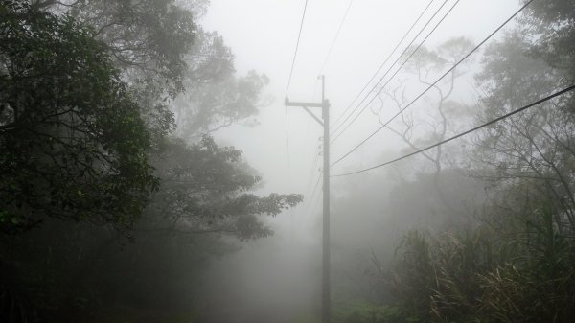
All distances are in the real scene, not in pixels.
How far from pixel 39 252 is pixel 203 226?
30.8ft

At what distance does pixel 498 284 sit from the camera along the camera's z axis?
21.0 ft

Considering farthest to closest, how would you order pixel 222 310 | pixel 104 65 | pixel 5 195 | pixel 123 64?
1. pixel 222 310
2. pixel 123 64
3. pixel 104 65
4. pixel 5 195

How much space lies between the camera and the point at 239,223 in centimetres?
1495

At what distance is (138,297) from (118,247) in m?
2.66

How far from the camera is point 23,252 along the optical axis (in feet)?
33.3

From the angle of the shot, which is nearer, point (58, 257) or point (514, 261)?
point (514, 261)

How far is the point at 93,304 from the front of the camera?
37.9 ft

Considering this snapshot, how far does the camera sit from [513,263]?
629cm

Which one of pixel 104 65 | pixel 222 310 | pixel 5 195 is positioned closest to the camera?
pixel 5 195

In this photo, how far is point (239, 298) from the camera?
25.4 metres

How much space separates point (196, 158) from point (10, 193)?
9.99 meters

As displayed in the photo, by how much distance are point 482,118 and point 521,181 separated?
6408 millimetres

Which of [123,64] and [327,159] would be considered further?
[327,159]

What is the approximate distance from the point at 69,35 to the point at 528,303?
9.20 meters

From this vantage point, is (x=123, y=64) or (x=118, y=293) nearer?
(x=123, y=64)

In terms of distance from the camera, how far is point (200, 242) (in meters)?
18.0

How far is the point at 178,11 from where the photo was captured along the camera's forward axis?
9.45 meters

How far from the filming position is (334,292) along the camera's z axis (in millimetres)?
18922

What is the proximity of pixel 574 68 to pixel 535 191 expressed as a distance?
3.55 m

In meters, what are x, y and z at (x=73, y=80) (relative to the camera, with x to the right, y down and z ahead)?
(-3.59, -1.35, 5.60)

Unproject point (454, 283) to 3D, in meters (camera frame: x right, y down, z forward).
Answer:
(4.03, 2.93, 8.05)

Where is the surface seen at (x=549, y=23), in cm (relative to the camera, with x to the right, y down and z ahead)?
(850, -448, 1083)
